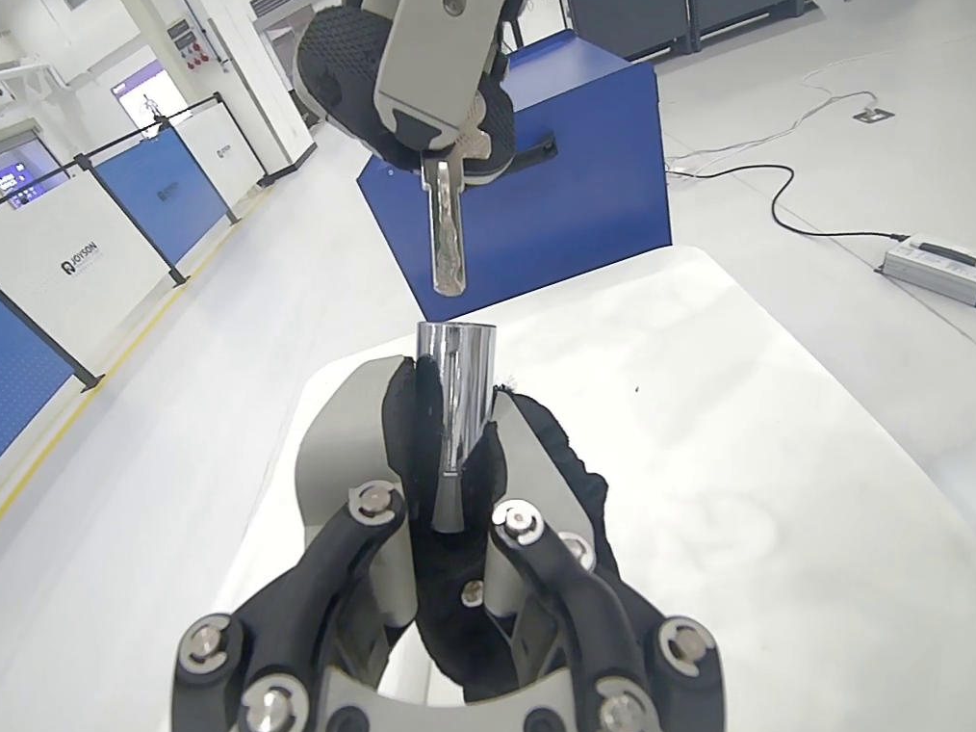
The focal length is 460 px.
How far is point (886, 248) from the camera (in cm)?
130.0
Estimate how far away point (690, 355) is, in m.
0.47
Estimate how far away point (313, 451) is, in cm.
8.5
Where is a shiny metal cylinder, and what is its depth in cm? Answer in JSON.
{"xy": [460, 353], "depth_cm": 10.2}
